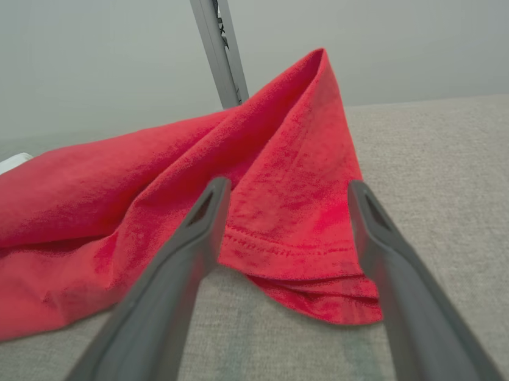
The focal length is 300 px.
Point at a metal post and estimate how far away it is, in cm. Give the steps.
Position in the image: (214, 30)
Edge pixels: (199, 32), (232, 25)
Size in pixels = √((232 − 199)² + (32 − 25)²) = 34 px
Real size ≈ 6.5 cm
Distance from the camera = focal length × real size / size in pixels = 300 × 6.5 / 34 = 57.4 cm
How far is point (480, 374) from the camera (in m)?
0.051
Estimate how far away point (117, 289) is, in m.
0.140
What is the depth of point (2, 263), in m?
0.167
